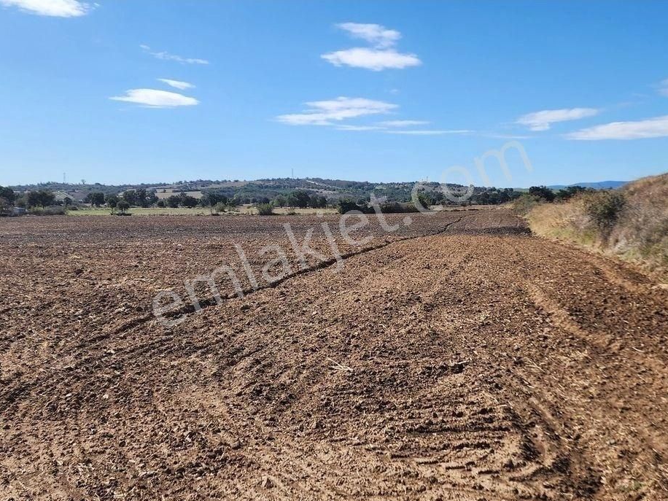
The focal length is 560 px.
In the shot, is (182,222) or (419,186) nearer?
(182,222)

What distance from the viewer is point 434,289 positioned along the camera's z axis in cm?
1035

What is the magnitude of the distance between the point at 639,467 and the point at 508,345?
293 centimetres

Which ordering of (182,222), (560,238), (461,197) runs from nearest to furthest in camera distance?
1. (560,238)
2. (182,222)
3. (461,197)

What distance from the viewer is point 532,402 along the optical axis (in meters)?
4.73

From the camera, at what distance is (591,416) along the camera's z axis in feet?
14.4

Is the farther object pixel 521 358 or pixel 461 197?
pixel 461 197

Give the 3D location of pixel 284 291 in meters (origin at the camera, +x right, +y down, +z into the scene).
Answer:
(-0.98, 0.81, 11.12)

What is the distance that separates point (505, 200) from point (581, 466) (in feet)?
258

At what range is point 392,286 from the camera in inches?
430

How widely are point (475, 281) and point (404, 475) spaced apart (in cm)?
766

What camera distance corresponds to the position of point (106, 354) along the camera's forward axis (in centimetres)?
692

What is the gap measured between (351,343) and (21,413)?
3.53 meters

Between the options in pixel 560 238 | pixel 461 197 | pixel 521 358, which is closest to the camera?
pixel 521 358

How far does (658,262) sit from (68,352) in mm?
11242

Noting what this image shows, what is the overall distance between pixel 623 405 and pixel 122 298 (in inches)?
344

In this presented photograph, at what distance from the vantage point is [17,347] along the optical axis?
24.0 ft

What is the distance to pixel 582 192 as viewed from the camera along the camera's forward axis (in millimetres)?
23913

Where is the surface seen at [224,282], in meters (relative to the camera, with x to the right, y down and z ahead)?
(-2.41, 0.71, 12.44)

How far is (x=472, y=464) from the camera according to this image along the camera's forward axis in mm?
3766

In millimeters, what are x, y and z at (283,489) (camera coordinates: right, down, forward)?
(-327, 1562, 3666)

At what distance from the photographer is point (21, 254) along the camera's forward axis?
19.5 meters

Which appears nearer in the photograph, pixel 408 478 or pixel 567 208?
pixel 408 478
